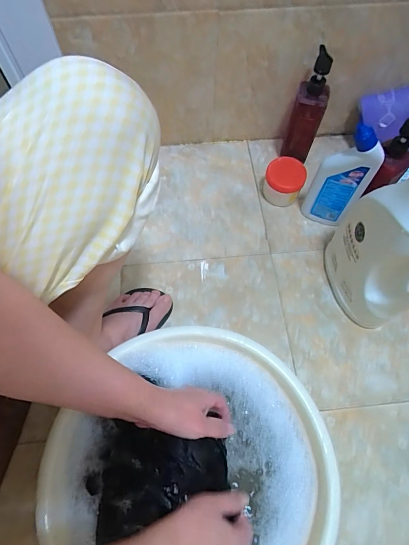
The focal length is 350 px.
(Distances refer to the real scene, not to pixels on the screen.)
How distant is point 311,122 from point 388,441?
58.1 centimetres

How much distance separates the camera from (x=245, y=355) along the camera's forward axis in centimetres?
48.4

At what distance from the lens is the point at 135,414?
356mm

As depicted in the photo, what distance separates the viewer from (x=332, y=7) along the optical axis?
0.58 m

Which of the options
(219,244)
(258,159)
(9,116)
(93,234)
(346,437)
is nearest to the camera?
(9,116)

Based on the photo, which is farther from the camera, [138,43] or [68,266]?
[138,43]

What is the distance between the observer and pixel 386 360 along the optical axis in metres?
0.60

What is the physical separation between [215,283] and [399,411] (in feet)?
1.24

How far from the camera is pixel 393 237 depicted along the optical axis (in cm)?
47.0

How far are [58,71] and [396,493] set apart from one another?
676 mm

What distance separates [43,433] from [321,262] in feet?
1.88

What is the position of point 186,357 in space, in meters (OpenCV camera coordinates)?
(-0.025, 0.121, 0.491)

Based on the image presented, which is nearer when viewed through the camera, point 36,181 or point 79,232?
point 36,181

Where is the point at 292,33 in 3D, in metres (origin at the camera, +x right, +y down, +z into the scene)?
(0.156, -0.423, 0.615)

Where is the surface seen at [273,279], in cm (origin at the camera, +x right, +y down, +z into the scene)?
(13.4, 1.5, 67.2)

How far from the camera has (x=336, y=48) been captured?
2.158 ft

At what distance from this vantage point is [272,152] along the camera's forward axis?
808 millimetres

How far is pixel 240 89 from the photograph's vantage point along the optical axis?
27.84 inches

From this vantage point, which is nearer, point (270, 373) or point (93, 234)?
point (93, 234)

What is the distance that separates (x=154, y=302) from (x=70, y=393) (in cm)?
31.0

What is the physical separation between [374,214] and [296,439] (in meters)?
0.33

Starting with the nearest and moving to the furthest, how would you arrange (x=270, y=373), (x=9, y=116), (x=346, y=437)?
(x=9, y=116), (x=270, y=373), (x=346, y=437)

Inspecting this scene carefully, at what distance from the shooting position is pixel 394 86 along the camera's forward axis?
716 millimetres
